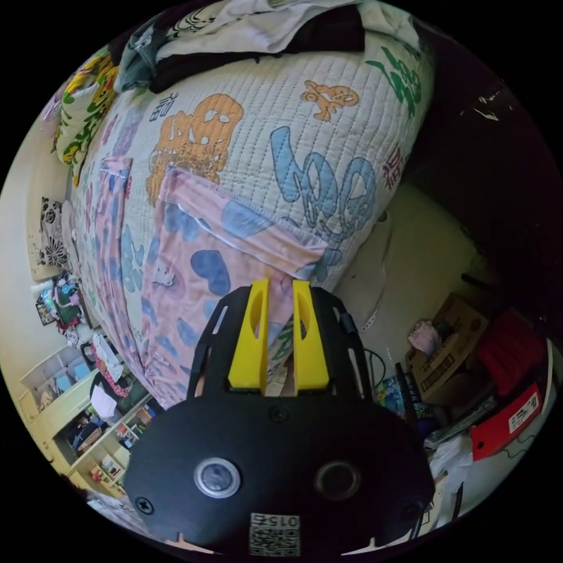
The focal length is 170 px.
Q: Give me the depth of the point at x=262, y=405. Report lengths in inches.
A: 1.8 inches
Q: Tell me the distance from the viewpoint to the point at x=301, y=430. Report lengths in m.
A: 0.039 meters
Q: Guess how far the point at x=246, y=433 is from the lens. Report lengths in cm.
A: 3.8 centimeters
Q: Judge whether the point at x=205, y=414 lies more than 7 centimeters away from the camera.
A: nope
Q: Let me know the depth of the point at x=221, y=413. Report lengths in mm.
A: 43 millimeters
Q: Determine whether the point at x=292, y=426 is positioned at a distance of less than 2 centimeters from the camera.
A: nope
